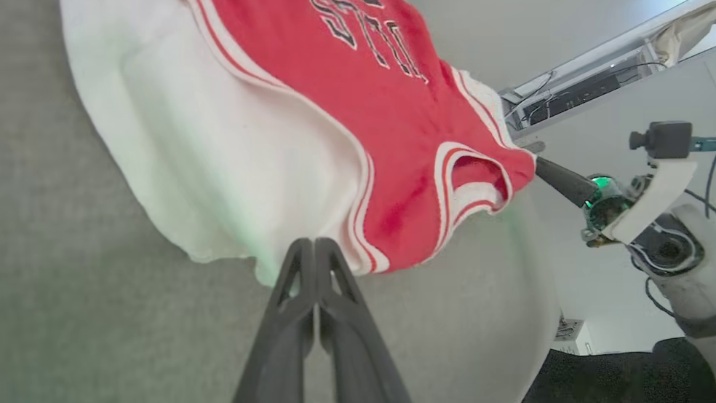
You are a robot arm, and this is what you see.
3D dist point [160, 175] to point [165, 374] (centimetres):
8.2
depth order point [3, 145] vs point [227, 374] - farther:
point [227, 374]
point [53, 196] distance from point [239, 334] (centimetres):
10.1
